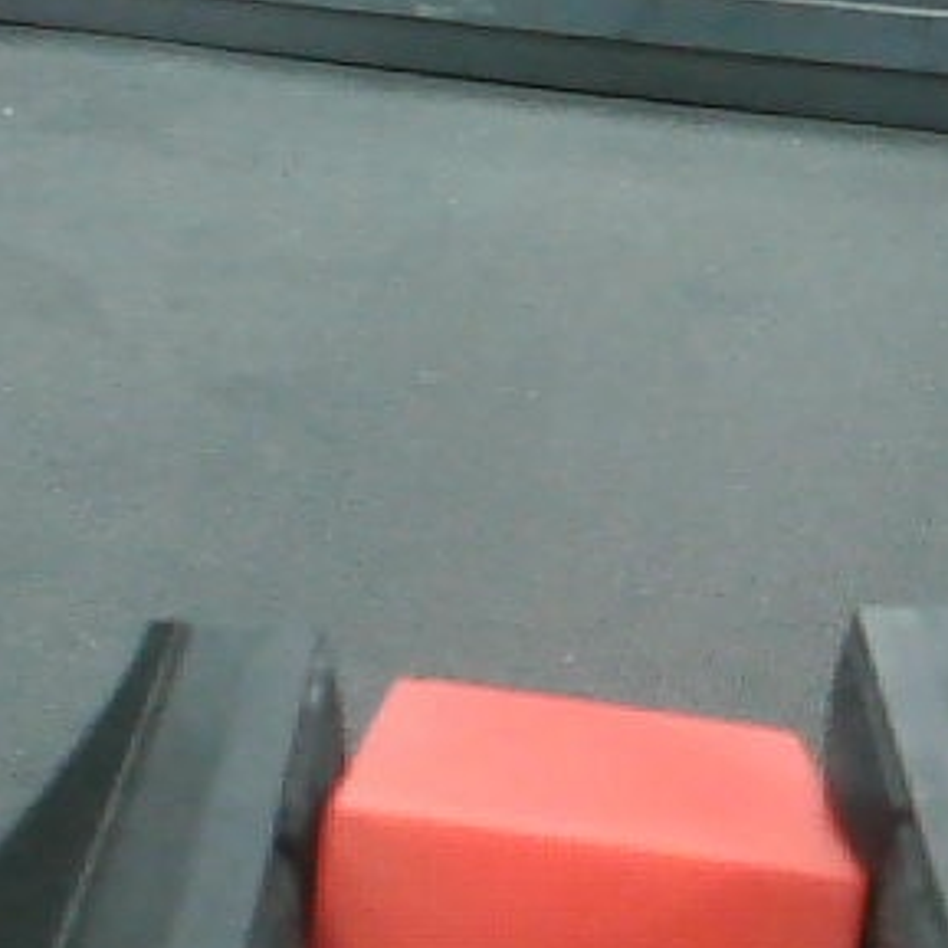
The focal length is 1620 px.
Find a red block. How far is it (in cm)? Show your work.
Position in the image: (585, 916)
Opposite edges: (319, 900), (861, 910)
Size in the image = √((861 - 319)² + (910 - 900)²) = 542 px
Real size ≈ 3.2 cm
Depth = focal length · real size / size in the image = 1620 · 3.2 / 542 = 9.6 cm
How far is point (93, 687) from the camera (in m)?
0.544
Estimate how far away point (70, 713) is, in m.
0.531
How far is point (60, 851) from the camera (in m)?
0.089
